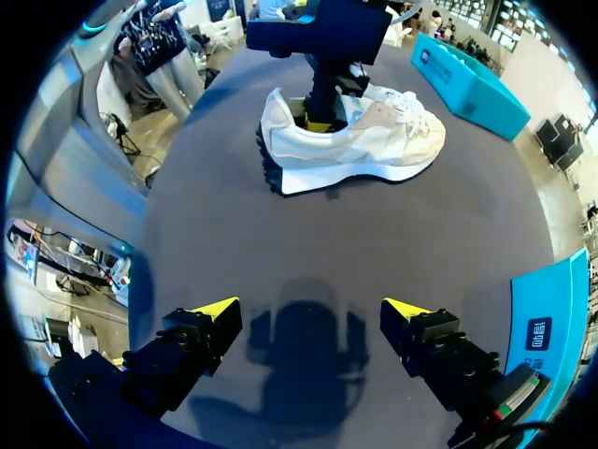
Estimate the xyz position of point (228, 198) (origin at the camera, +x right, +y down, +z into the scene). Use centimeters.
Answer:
(-11.5, -4.3, 25.0)

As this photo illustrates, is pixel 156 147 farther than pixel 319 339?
Yes

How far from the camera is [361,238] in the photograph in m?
0.232

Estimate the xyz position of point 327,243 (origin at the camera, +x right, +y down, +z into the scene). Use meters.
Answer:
(0.018, 0.016, 0.229)

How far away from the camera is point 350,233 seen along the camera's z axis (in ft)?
0.766

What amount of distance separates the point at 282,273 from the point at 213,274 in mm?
87

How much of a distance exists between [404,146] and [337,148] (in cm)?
9.5

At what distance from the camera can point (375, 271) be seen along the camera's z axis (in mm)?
218

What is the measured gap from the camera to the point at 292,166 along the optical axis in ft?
0.703

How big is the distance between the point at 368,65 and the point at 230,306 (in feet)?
2.101

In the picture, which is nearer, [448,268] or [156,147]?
[448,268]

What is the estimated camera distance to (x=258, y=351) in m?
0.186

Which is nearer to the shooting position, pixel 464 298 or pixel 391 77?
pixel 464 298

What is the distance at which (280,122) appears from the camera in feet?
0.541

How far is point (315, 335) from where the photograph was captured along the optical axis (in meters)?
0.193

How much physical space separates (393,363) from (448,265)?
0.146 m

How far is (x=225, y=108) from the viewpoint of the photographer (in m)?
0.326
